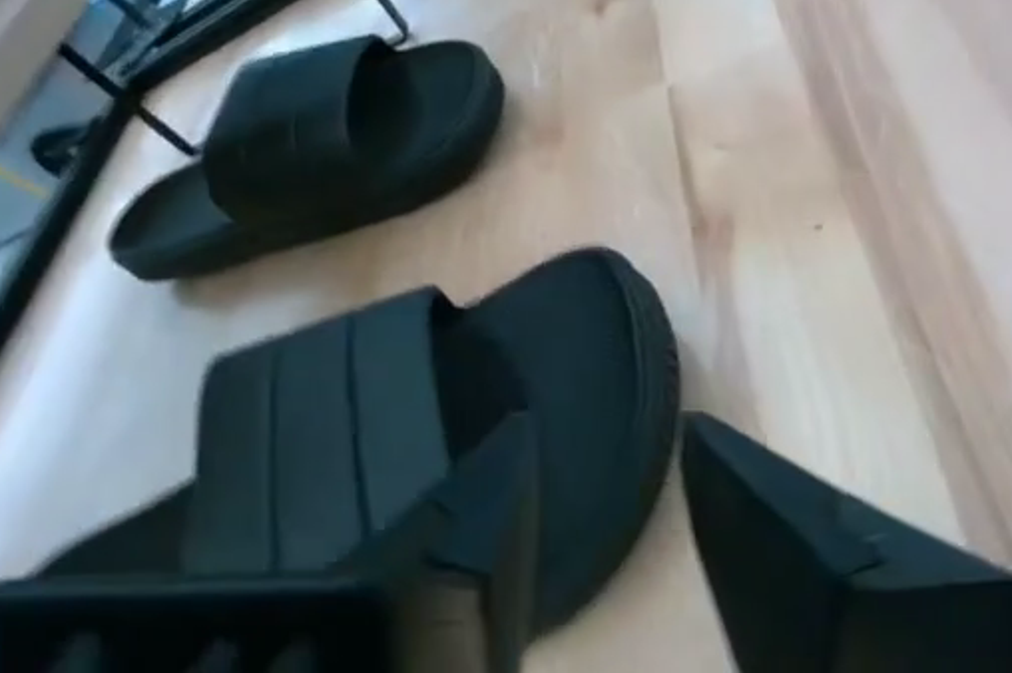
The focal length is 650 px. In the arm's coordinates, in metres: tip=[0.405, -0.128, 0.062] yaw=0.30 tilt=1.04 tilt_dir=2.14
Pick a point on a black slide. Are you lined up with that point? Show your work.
Black slide: at (355, 122)
Spot straight below the gripper: (710, 550)
Error right in the picture ≈ -0.125 m
Error up in the picture ≈ 0.199 m
Picture right, in the arm's axes = (cos(yaw), sin(yaw)) = (cos(0.30), sin(0.30)) = (0.955, 0.296)
Picture up, in the arm's axes = (-sin(yaw), cos(yaw)) = (-0.296, 0.955)
Move = error right * picture right + error up * picture up = -0.125 * (0.955, 0.296) + 0.199 * (-0.296, 0.955) = (-0.178, 0.153) m
Goal = tip + move = (0.405, -0.128) + (-0.178, 0.153) = (0.227, 0.025) m
Distance to move = sqrt((-0.178)^2 + 0.153^2) = 0.235 m
Lined up (within 0.02 m)? 0.235 >= 0.02, so no
